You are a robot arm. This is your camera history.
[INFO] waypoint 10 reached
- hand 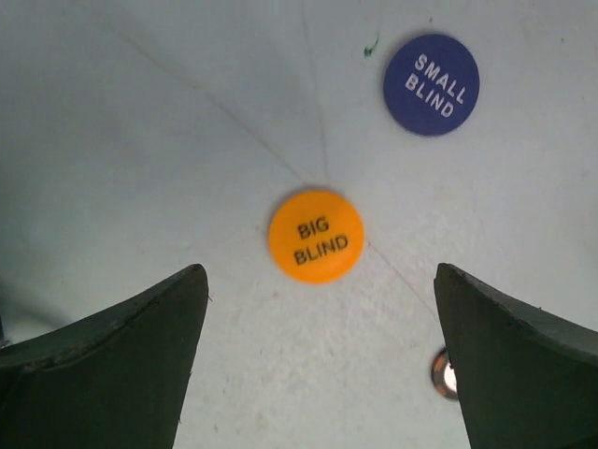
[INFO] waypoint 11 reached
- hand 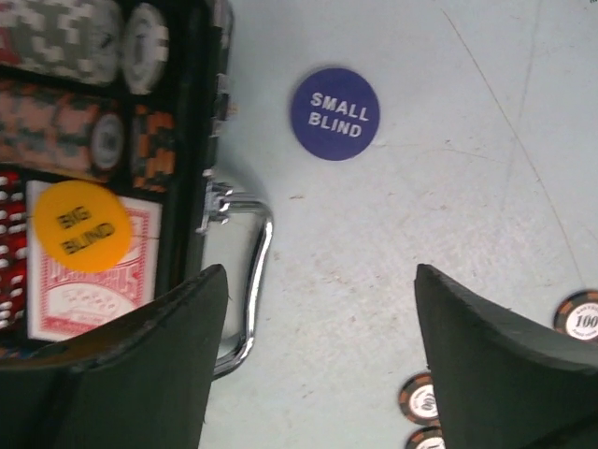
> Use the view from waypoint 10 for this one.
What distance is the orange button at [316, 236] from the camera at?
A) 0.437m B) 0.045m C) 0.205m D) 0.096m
C) 0.205m
